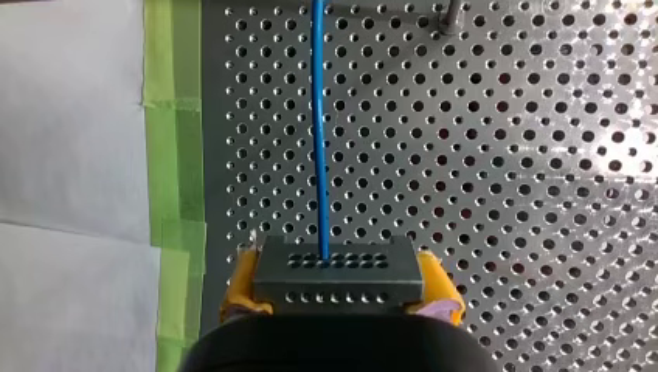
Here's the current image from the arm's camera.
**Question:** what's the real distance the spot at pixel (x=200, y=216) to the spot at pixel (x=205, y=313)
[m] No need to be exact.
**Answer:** It's about 0.09 metres.

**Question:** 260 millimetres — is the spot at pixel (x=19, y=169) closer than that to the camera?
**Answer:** No

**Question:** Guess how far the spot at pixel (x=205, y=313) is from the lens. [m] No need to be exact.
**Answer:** It's 0.41 metres away.

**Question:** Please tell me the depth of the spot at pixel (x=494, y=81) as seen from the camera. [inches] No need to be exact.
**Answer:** I'd estimate 13 inches.

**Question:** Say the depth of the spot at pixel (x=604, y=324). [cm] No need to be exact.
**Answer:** The camera is 35 centimetres from the spot at pixel (x=604, y=324).

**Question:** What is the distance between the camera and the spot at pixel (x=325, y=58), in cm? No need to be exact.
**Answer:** Somewhere near 36 centimetres.

